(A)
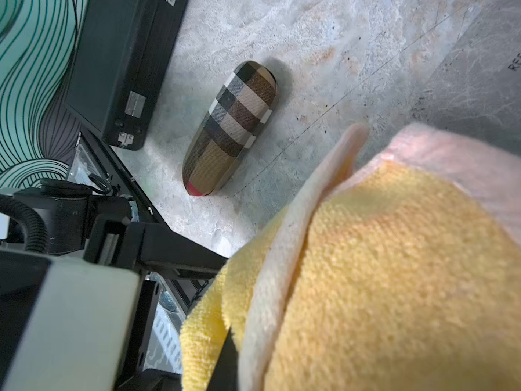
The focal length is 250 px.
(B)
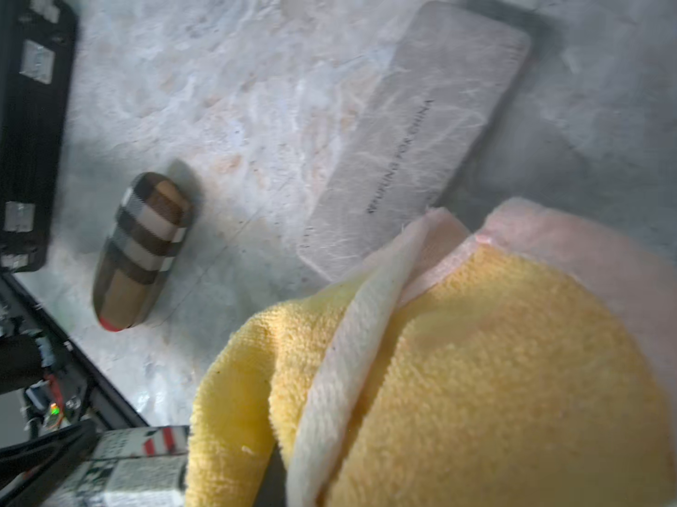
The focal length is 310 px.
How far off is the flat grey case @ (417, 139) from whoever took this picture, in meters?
0.181
